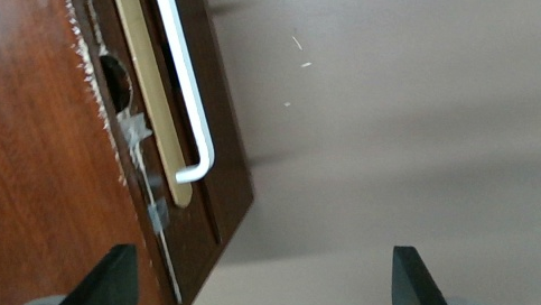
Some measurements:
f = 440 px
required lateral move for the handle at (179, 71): left
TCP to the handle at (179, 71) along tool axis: 14.8 centimeters
